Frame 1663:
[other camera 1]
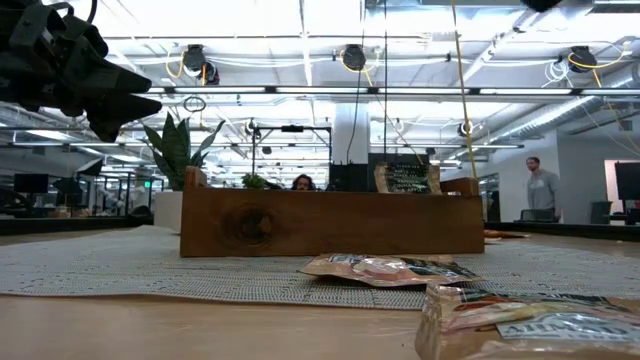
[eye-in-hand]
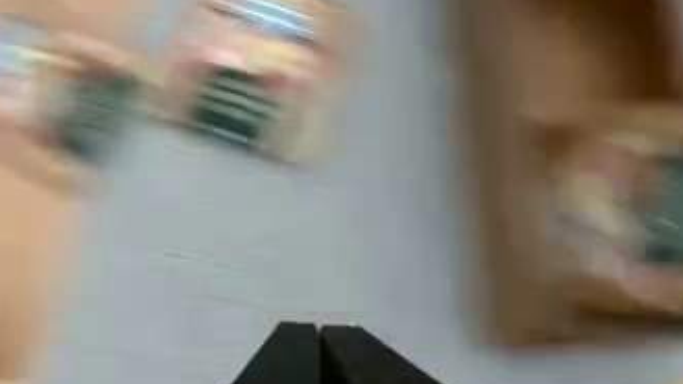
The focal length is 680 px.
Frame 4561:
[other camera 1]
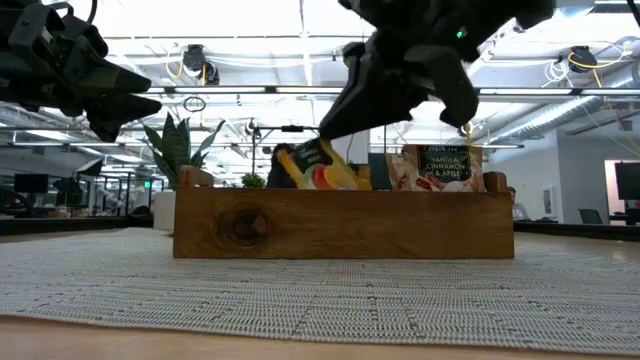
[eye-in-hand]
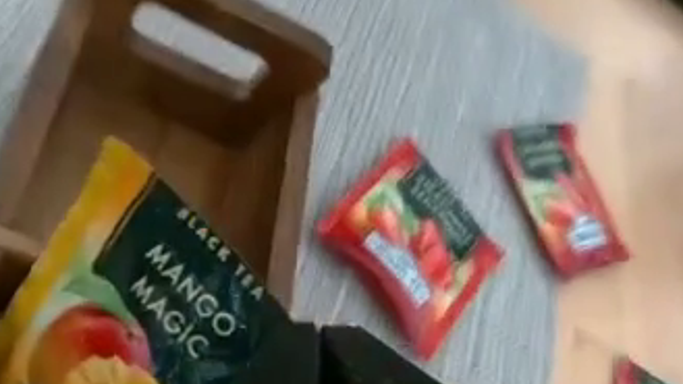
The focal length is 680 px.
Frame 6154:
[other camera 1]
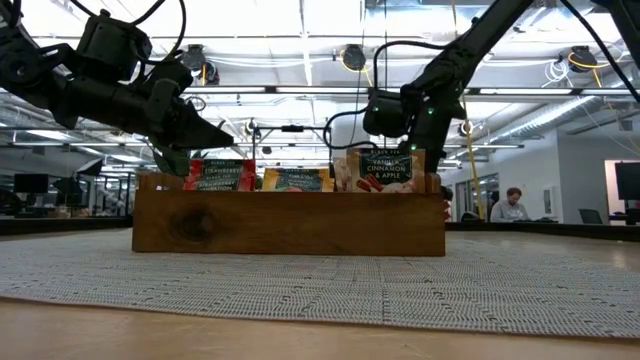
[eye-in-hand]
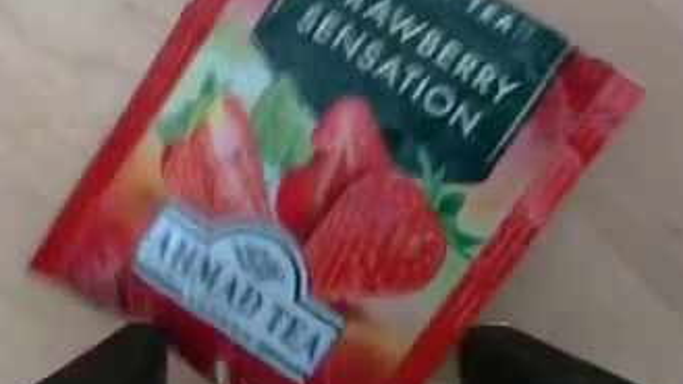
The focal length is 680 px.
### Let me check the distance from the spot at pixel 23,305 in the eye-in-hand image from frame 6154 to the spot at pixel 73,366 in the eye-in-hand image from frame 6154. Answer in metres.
0.021 m

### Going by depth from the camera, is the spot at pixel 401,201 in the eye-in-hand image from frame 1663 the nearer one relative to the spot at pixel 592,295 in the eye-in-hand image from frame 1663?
No

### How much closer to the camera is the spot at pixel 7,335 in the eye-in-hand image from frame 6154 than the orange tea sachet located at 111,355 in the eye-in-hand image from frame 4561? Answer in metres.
0.029 m

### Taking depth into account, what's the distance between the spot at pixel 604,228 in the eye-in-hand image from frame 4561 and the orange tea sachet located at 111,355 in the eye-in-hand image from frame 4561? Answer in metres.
0.282 m

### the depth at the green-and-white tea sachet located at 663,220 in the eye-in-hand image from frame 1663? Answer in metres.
0.241 m

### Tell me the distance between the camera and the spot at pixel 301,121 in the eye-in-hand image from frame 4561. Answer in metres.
0.198 m

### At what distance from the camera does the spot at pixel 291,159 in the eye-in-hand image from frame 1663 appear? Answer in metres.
0.279 m

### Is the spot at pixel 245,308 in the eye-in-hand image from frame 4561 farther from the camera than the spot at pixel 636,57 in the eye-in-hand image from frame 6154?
Yes

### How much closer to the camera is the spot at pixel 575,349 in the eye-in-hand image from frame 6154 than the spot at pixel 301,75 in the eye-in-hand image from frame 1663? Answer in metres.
0.190 m

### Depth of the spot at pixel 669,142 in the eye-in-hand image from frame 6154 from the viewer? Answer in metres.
0.094 m

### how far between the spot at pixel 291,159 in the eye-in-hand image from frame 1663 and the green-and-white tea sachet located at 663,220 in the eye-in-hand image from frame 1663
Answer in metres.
0.136 m

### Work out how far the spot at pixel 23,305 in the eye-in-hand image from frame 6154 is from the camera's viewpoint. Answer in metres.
0.095 m

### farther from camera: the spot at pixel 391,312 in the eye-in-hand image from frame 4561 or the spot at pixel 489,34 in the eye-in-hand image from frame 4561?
The spot at pixel 489,34 in the eye-in-hand image from frame 4561

